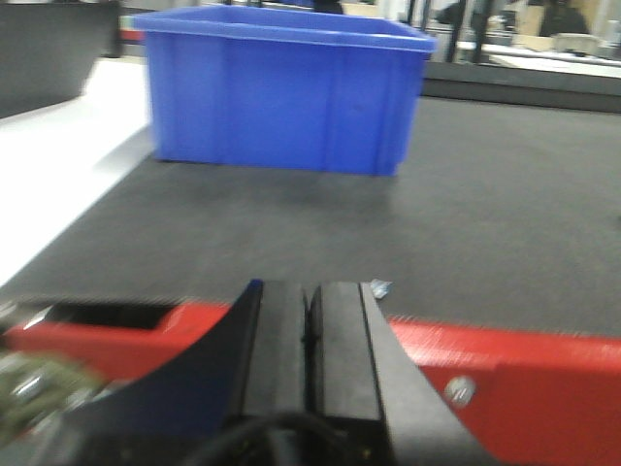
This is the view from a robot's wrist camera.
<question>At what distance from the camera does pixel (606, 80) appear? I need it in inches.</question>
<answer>Around 43.6 inches.</answer>
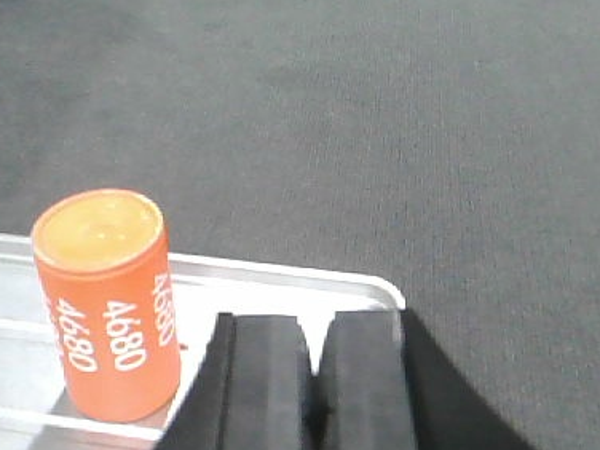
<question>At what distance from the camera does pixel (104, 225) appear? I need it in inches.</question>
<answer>Around 11.3 inches.</answer>
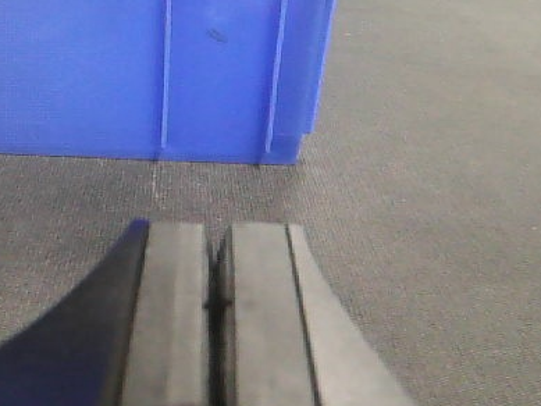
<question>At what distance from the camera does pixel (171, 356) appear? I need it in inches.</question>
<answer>Around 3.4 inches.</answer>
